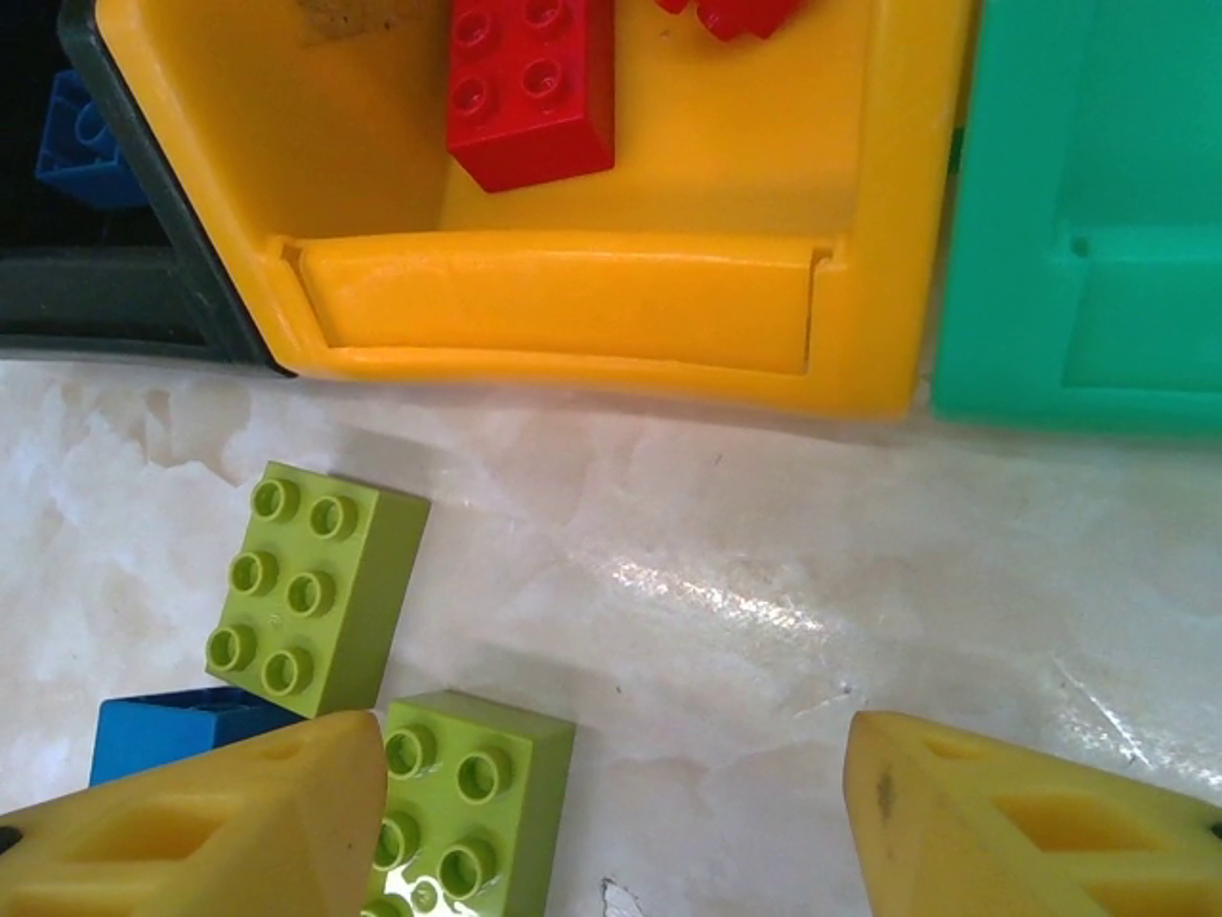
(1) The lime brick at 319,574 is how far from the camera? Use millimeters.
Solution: Estimated at 153 mm.
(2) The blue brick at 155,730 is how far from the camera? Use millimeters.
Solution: Estimated at 147 mm.
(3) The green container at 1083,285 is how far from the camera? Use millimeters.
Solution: Estimated at 90 mm.
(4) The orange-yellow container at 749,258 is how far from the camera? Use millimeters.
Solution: Estimated at 107 mm.
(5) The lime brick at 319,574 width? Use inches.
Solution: Just about 1.4 in.
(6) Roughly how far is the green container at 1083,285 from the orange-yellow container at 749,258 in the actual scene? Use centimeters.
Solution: Looks like 4.2 cm.
